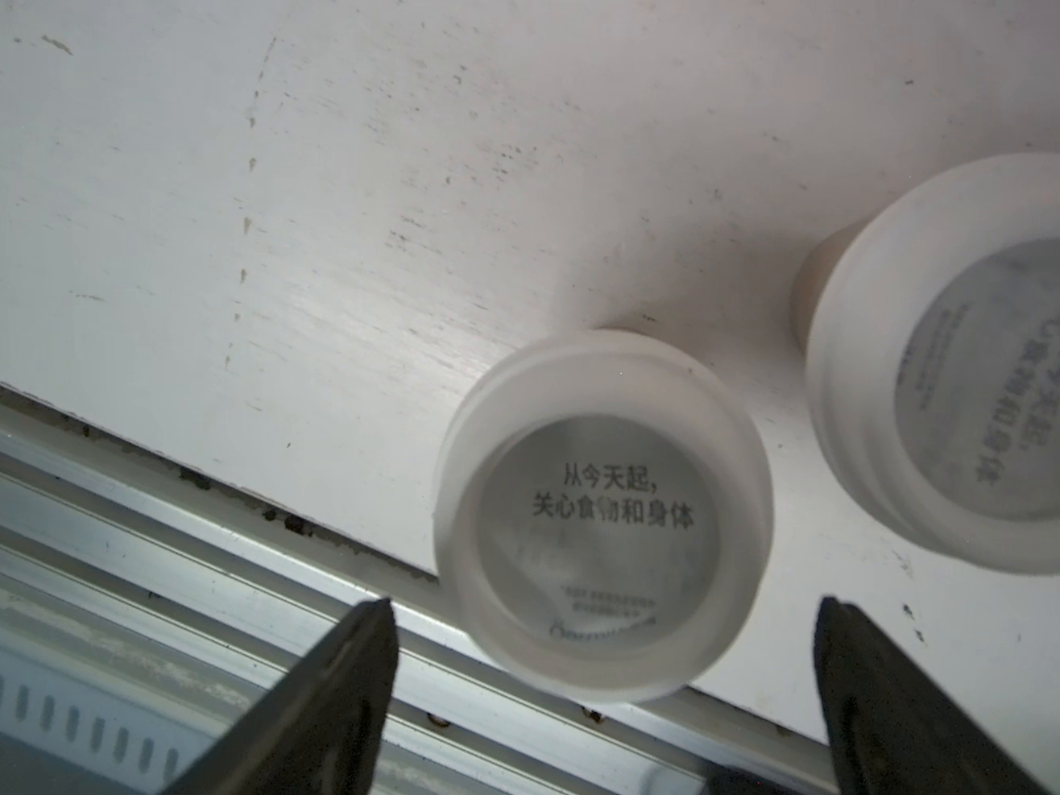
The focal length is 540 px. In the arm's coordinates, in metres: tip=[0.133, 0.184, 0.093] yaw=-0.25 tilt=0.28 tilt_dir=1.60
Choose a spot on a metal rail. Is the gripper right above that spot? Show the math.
Metal rail: pixel (25, 478)
Spot straight below the gripper: (616, 431)
Gap right in the picture ≈ -0.225 m
Gap up in the picture ≈ -0.028 m
Picture right, in the arm's axes = (cos(yaw), sin(yaw)) = (cos(-0.25), sin(-0.25)) = (0.969, -0.247)
Picture up, in the arm's axes = (-sin(yaw), cos(yaw)) = (0.247, 0.969)
Move = gap right · picture right + gap up · picture up = -0.225 · (0.969, -0.247) + (-0.028) · (0.247, 0.969) = (-0.225, 0.028) m
New position = tip + move = (0.133, 0.184) + (-0.225, 0.028) = (-0.092, 0.212) m
Distance to move = √((-0.225)² + 0.028²) = 0.227 m
Lined up (within 0.02 m)? 0.227 ≥ 0.02, so no
